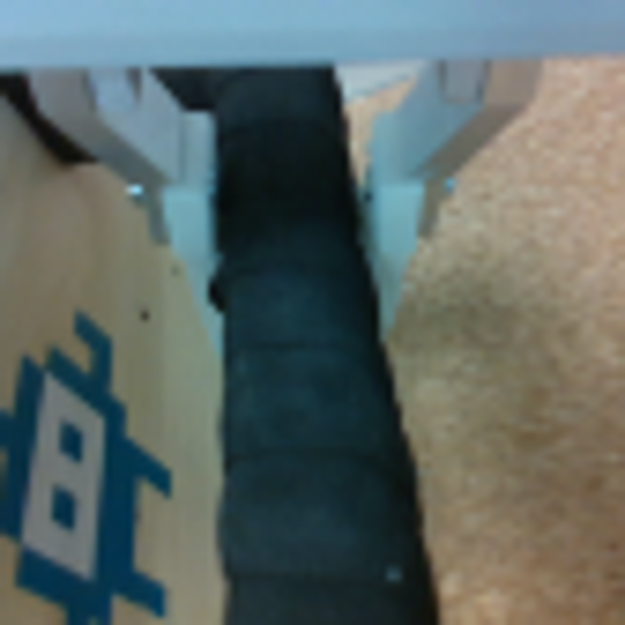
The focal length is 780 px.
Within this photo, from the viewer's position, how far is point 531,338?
31.8 centimetres

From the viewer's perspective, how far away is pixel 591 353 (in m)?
0.306

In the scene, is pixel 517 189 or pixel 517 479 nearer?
pixel 517 479

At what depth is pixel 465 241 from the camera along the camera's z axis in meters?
0.357

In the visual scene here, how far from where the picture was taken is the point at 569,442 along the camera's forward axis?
0.947 feet

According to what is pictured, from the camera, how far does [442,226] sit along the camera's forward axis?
36.6 centimetres

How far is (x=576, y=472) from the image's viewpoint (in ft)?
0.923

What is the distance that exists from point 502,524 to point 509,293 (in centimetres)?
10.1

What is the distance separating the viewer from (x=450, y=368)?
0.322 metres

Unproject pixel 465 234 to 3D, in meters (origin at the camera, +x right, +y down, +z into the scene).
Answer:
(0.066, -0.036, 0.359)

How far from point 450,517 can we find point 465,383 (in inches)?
2.20

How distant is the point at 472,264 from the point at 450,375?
5.7 cm

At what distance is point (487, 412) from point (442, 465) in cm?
2.7

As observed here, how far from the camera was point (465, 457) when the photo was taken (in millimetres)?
298

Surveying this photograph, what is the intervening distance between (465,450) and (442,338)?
53 mm

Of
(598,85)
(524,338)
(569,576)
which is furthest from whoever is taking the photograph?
(598,85)

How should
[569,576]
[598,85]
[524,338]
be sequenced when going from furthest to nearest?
1. [598,85]
2. [524,338]
3. [569,576]

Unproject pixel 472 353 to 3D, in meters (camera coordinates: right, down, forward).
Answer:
(0.063, 0.016, 0.323)

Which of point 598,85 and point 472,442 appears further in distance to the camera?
point 598,85

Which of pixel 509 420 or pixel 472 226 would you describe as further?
pixel 472 226

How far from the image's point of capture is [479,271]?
0.345 meters

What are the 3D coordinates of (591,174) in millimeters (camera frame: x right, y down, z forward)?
(122, -62, 353)

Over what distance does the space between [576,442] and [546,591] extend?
0.055 meters
